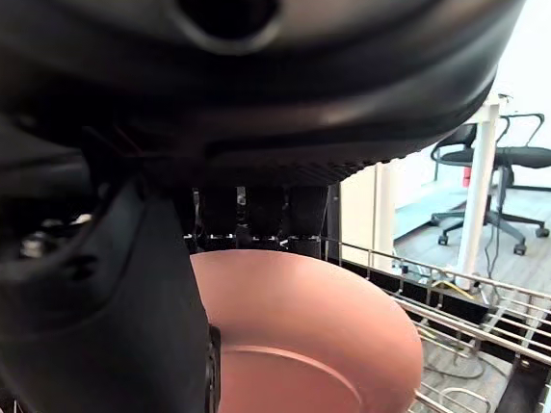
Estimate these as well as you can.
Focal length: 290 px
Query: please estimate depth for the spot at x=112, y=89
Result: The spot at x=112, y=89 is at a depth of 1.8 inches.
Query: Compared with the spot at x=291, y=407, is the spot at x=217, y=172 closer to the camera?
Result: yes
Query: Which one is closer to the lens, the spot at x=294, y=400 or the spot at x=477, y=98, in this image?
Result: Between the spot at x=477, y=98 and the spot at x=294, y=400, the nearer to the camera turns out to be the spot at x=477, y=98.
